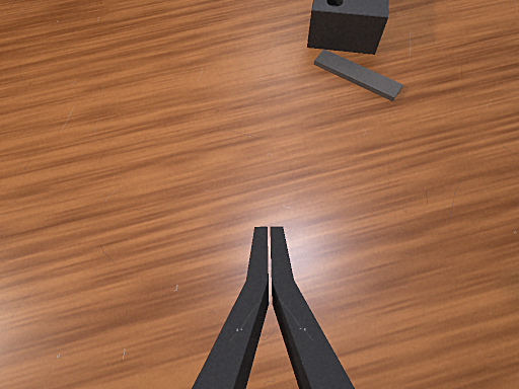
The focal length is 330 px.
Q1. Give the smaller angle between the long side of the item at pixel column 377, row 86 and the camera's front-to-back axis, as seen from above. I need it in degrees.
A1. 51°.

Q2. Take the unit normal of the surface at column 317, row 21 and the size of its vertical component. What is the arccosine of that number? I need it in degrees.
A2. 90°.

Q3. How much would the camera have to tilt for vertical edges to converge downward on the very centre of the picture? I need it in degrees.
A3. 24°.

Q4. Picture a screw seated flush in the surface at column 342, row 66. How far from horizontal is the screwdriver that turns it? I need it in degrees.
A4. 89°.

